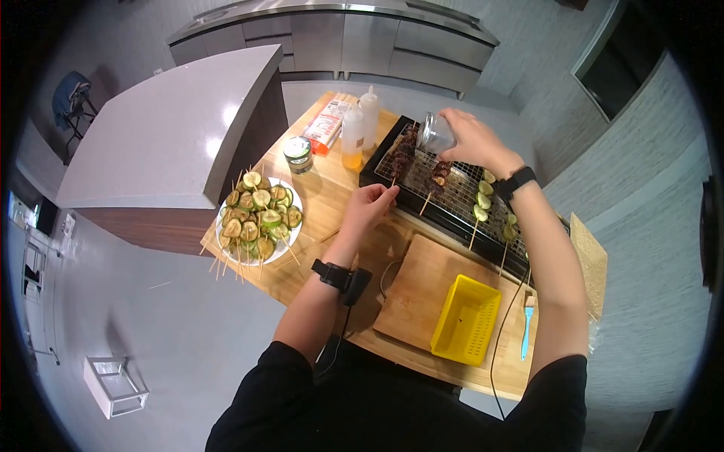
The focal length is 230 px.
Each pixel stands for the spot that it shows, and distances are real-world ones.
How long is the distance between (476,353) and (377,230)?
0.34 metres

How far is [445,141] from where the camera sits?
1.352 ft

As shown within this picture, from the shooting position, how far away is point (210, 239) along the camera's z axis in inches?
18.34

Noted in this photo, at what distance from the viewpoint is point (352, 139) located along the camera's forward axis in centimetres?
45.5

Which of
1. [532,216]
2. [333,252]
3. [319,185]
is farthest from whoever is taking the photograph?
[319,185]

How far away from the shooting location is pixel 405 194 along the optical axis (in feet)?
1.71

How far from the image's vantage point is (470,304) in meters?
0.45

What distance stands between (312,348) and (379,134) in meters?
0.56

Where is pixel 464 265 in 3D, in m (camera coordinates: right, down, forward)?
(0.221, 0.070, 0.479)

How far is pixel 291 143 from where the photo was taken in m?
0.56

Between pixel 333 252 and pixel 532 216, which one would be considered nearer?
pixel 532 216

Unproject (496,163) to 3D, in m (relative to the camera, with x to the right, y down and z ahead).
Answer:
(0.210, -0.113, 0.312)

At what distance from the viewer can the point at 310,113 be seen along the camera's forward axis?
1.996ft

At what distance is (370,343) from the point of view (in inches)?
16.60

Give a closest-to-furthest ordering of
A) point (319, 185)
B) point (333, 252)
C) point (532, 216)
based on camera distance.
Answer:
point (532, 216)
point (333, 252)
point (319, 185)

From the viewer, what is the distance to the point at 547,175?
1.53 metres

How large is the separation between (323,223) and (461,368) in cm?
44.4

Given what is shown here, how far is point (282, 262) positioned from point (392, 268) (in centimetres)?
23.0

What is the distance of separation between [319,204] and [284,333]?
0.951ft

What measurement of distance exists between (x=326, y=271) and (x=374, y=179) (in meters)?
0.22

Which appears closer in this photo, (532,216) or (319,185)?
(532,216)

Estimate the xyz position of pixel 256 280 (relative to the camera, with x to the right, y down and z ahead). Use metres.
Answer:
(-0.224, 0.095, 0.438)
